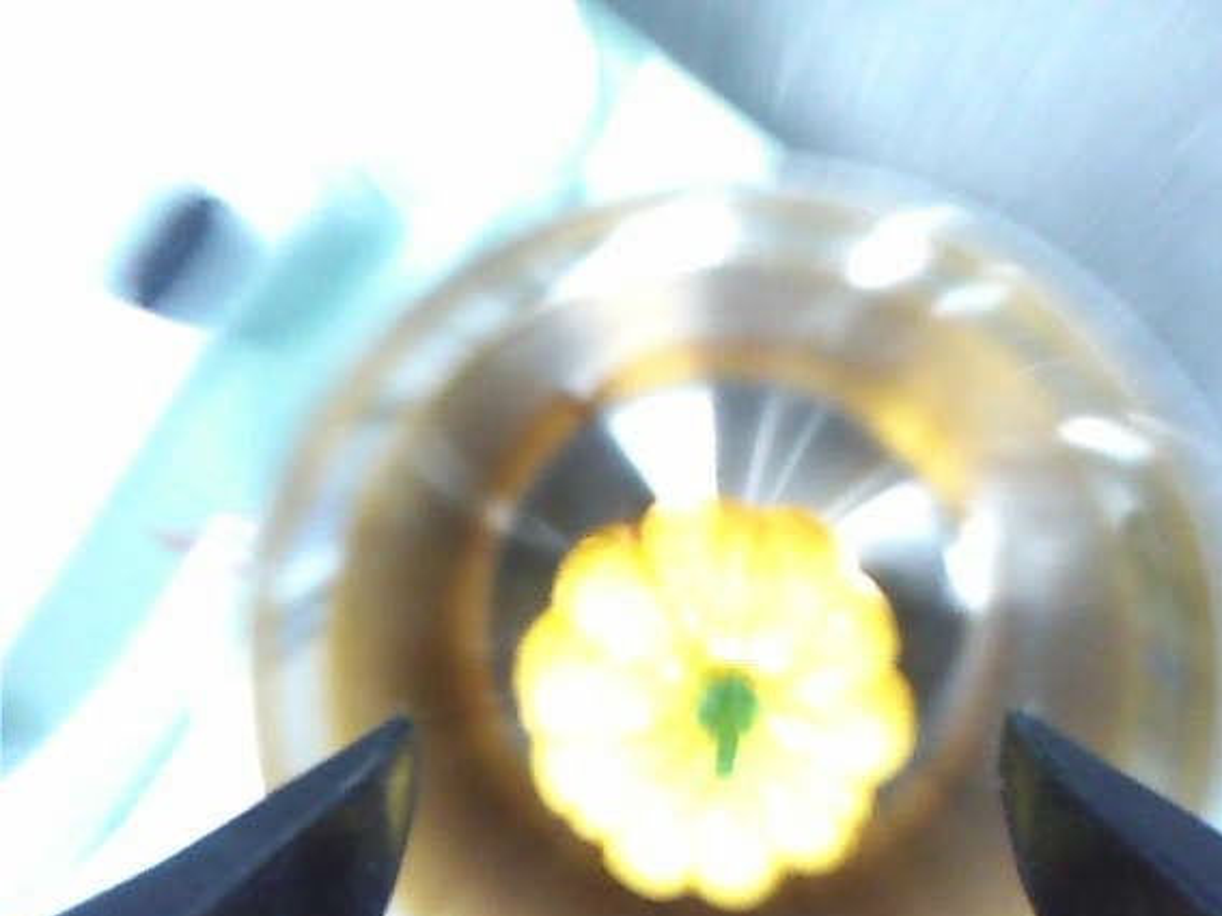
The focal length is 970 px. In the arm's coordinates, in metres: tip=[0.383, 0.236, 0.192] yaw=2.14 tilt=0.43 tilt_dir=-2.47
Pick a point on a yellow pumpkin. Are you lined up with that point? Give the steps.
Yellow pumpkin: at (712, 731)
Going straight down, the gripper lands at: (723, 690)
Offset right in the image ≈ -0.002 m
Offset up in the image ≈ -0.008 m
Image right, in the arm's axes = (cos(yaw), sin(yaw)) = (cos(2.14), sin(2.14)) = (-0.539, 0.842)
Image up, in the arm's axes = (-sin(yaw), cos(yaw)) = (-0.842, -0.539)
Move = offset right × image right + offset up × image up = -0.002 × (-0.539, 0.842) + (-0.008) × (-0.842, -0.539) = (0.008, 0.003) m
Goal = tip + move = (0.383, 0.236) + (0.008, 0.003) = (0.391, 0.239) m
Length of the move = √(0.008² + 0.003²) = 0.009 m
Lined up (within 0.02 m)? 0.009 < 0.02, so yes
